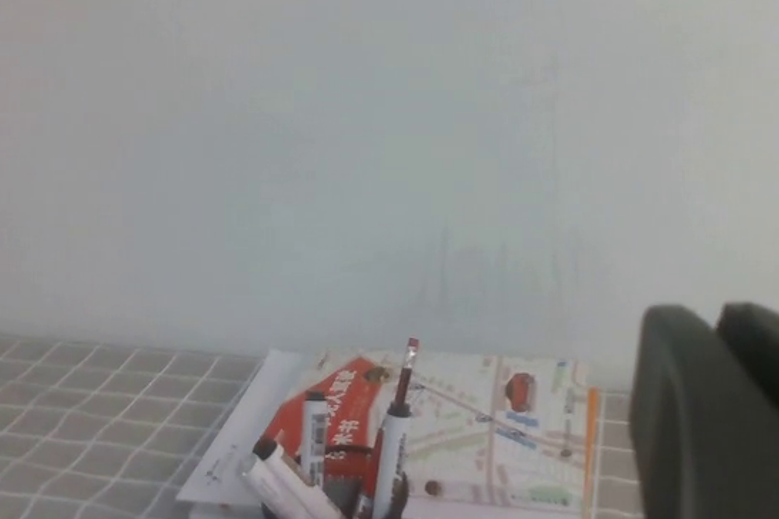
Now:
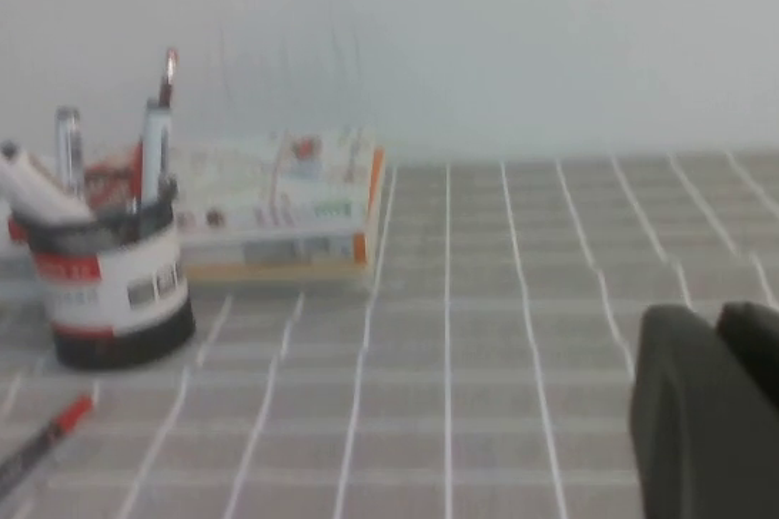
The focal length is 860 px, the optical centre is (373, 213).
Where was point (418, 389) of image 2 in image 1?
out of view
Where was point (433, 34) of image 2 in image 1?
[655, 276]
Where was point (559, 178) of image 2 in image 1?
out of view
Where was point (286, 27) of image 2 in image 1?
[505, 254]
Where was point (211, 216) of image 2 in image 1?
[430, 485]
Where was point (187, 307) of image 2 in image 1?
out of view
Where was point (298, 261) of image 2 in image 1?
out of view
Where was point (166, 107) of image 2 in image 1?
[405, 412]
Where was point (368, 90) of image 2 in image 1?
[582, 319]
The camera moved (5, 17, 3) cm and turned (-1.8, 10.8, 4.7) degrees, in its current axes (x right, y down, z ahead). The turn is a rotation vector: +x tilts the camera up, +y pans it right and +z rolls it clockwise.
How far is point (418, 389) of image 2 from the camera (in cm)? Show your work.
Match in image 1: out of view, so can't triangulate
Depth ≈ 45.6 cm
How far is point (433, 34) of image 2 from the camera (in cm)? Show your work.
Match in image 1: (655, 276)
Lens distortion: small
Corrected for the turn = (655, 276) rotated by (1.8, -10.8, -4.7) degrees = (487, 231)
Shift in y = 231 − 34 = 197 px
Pixels from centre = 231 − 213 = 18 px
Depth = (focal length × move down − pixels from centre × move ahead) / shift = (860 × 17 − 18 × 3) / 197 = (14620 − 54) / 197 = 14566 / 197 = 73.9 cm
